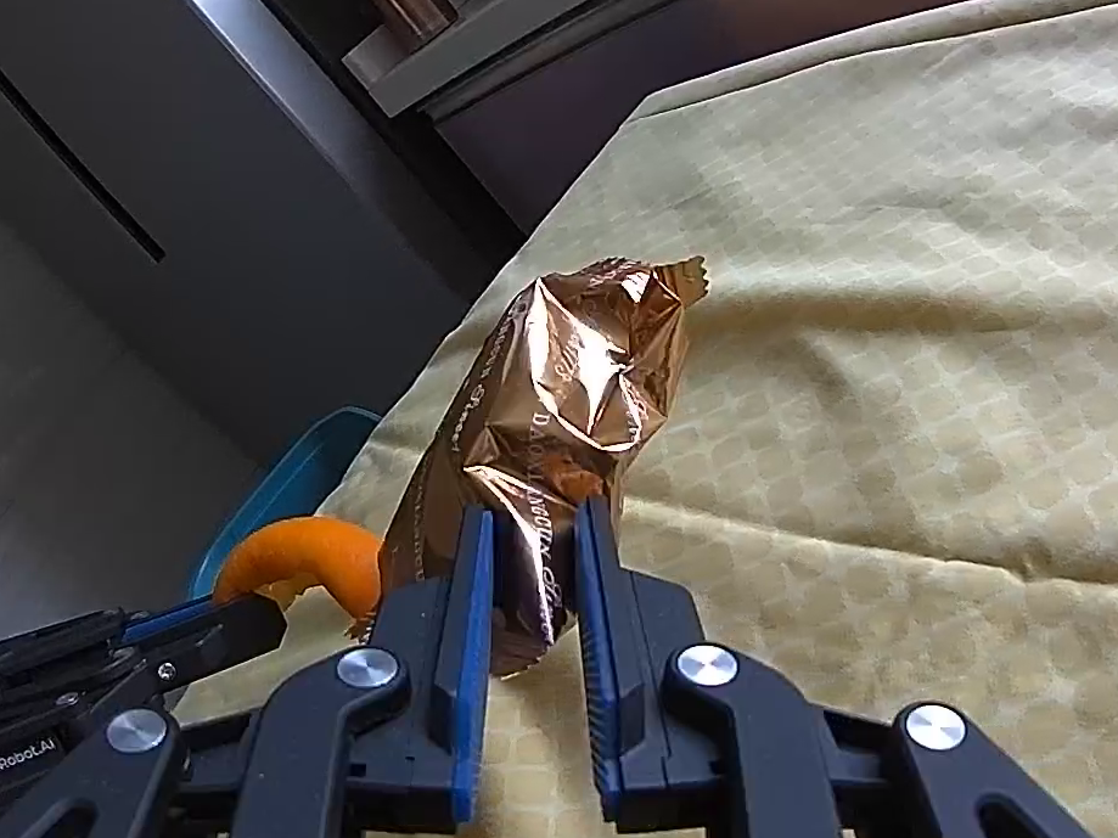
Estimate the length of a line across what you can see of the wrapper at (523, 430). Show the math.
Real size ≈ 3.6 cm
Endpoints: (455, 398), (622, 478)
Size in the image = √((622 − 455)² + (478 − 398)²) = 185 px
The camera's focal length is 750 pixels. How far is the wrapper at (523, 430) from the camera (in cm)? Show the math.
Depth = focal length × real size / size in the image = 750 × 3.6 / 185 = 14.6 cm
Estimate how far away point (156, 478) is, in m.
1.436
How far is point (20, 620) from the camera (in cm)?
116.5
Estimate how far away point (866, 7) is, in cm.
48.0
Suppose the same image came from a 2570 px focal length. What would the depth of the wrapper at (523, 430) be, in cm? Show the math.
Depth = focal length × real size / size in the image = 2570 × 3.6 / 185 = 50.0 cm
